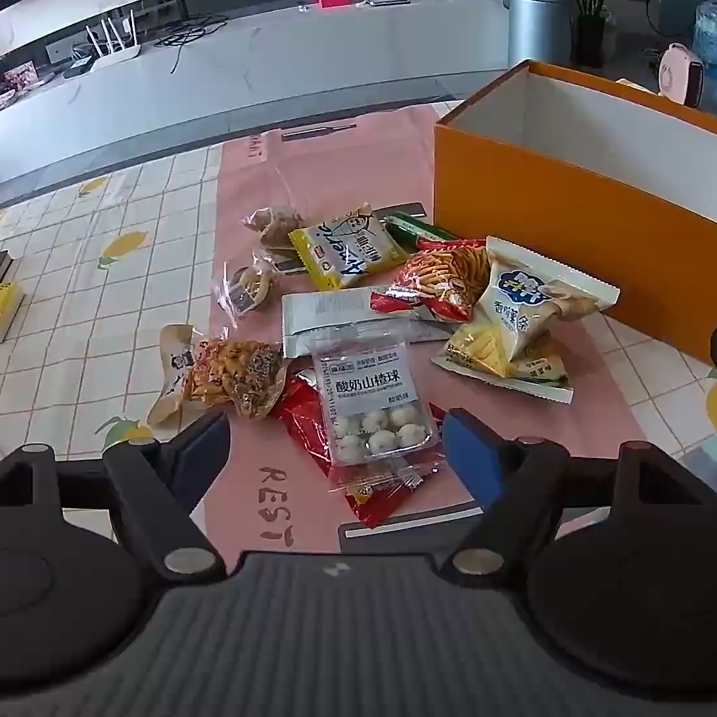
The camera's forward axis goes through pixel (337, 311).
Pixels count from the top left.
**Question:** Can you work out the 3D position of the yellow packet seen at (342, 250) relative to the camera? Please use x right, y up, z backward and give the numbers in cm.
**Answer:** [0.6, 4.5, -41.4]

